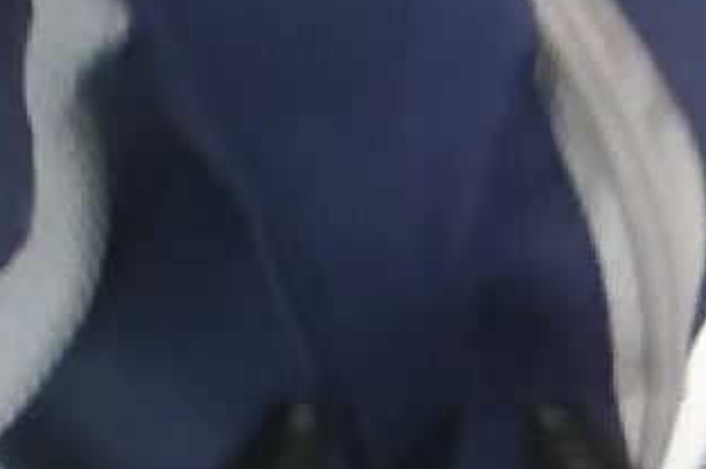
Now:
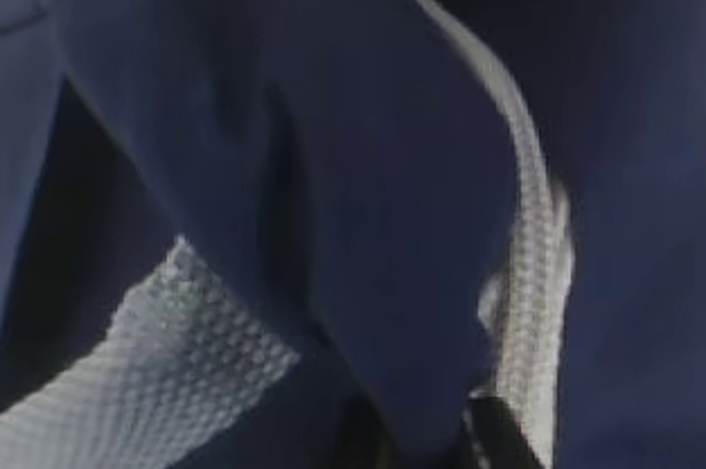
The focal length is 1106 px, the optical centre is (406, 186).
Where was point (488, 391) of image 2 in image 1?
moved
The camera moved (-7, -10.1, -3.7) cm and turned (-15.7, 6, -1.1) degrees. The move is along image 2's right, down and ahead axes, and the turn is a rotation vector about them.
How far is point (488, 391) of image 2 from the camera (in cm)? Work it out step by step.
Match in image 1: it moved, so can't triangulate
Estimated depth ≈ 12.1 cm
